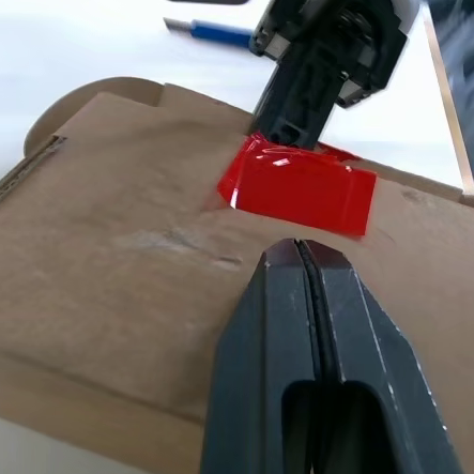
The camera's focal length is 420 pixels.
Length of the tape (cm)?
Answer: About 4.4 centimetres
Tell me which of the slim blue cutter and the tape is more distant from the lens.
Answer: The slim blue cutter
